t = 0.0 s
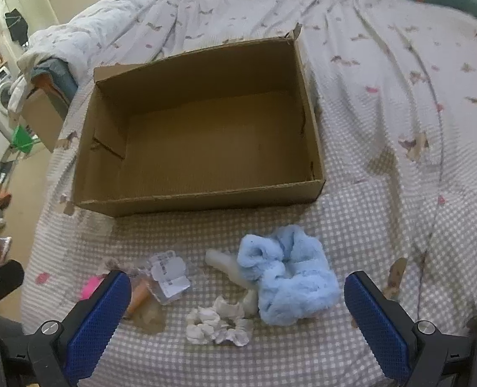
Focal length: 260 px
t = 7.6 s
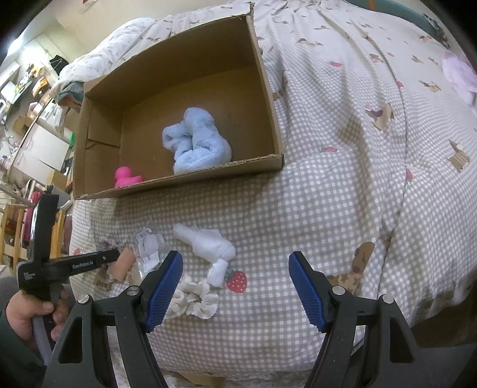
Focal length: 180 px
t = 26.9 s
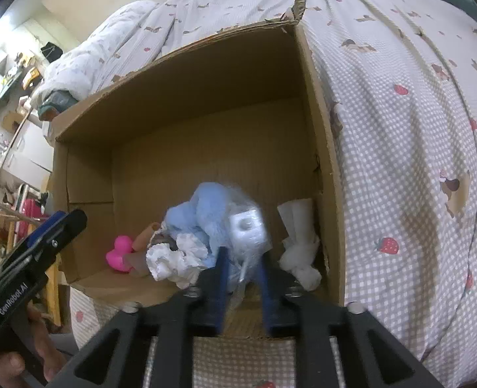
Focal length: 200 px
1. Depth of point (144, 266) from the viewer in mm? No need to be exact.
209
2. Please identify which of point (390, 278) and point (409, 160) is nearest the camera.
point (390, 278)
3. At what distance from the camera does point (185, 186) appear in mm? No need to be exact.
222
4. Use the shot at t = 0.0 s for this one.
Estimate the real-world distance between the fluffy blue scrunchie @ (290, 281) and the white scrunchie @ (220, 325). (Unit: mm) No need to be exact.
77
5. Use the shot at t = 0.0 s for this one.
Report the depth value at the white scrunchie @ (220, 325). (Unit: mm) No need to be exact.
212
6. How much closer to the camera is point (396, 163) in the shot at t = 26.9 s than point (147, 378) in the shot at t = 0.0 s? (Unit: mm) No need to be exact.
34
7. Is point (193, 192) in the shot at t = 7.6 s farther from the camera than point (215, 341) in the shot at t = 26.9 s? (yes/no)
Yes.
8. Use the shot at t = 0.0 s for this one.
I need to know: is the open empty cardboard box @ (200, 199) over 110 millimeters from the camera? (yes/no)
Yes.
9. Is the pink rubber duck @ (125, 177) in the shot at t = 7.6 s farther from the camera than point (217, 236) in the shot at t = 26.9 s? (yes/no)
Yes.
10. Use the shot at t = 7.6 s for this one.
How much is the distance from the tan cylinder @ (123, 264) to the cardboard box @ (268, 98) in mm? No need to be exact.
270
